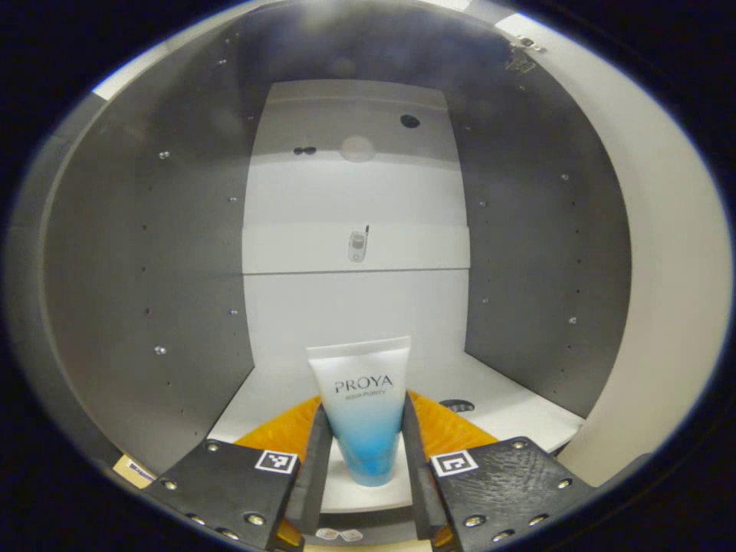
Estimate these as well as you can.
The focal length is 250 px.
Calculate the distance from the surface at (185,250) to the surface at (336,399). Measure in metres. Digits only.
0.190
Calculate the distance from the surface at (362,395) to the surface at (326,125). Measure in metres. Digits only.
0.452
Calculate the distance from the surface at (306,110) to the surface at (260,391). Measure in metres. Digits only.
0.534
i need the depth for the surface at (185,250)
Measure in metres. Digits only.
0.175
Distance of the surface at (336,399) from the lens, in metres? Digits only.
0.106
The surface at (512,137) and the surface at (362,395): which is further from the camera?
surface at (512,137)
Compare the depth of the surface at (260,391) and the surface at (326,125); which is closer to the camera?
surface at (260,391)
